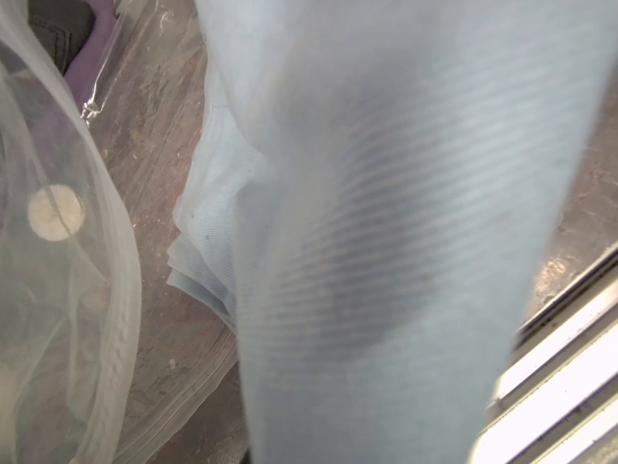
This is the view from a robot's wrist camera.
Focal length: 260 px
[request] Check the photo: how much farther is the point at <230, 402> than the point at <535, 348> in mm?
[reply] 48 mm
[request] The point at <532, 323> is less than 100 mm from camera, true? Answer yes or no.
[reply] No
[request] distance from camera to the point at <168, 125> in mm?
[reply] 272 mm
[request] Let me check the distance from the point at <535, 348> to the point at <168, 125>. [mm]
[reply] 364 mm
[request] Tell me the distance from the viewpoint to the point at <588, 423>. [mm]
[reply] 160 mm
